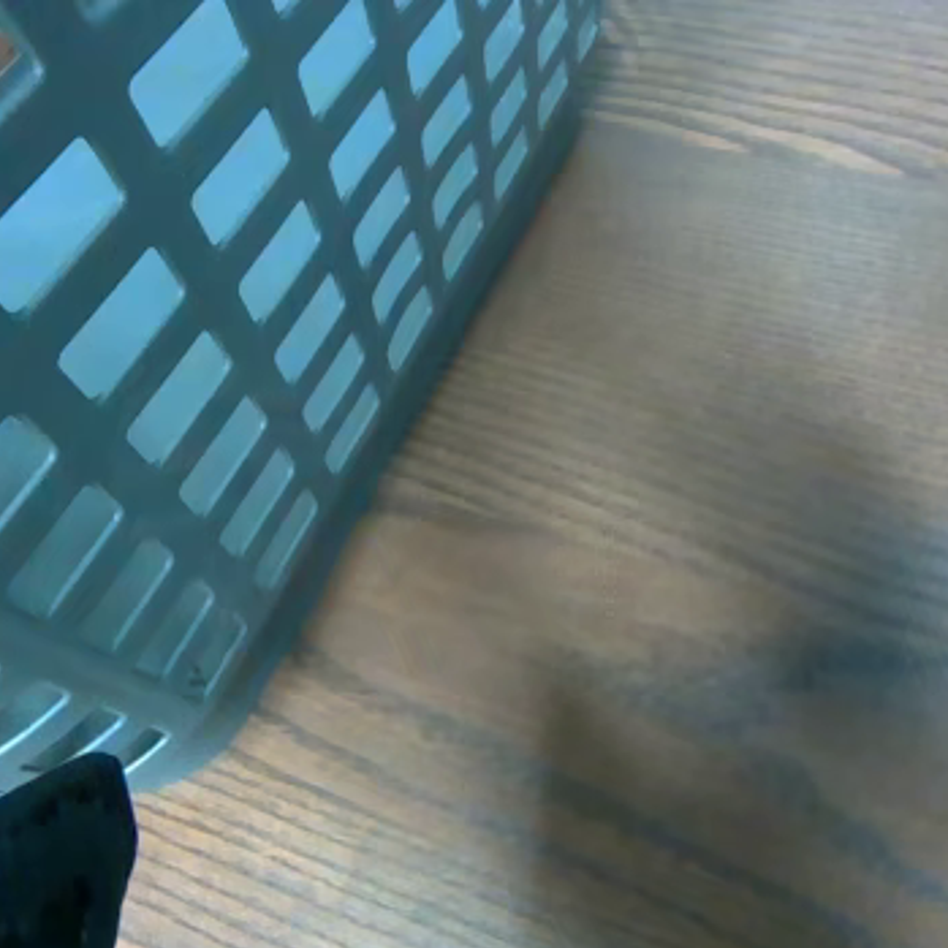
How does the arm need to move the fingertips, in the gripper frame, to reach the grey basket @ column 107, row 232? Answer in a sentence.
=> Head 6.9 cm left, 4.8 cm up and 6.8 cm forward.
